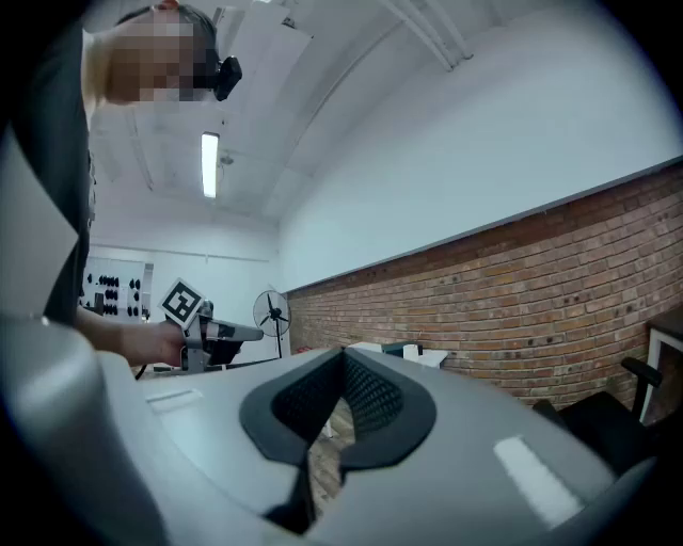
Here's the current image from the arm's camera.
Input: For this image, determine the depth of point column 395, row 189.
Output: Approximately 43 inches.
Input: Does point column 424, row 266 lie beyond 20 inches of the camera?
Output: Yes.
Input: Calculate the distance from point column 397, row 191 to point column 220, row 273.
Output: About 124 inches, straight-line.
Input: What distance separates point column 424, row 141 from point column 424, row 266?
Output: About 35 inches apart.
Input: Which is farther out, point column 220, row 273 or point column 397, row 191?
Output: Point column 220, row 273 is deeper.
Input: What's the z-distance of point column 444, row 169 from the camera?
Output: Roughly 31 inches.
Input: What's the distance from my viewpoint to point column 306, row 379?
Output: Close to 3 inches.
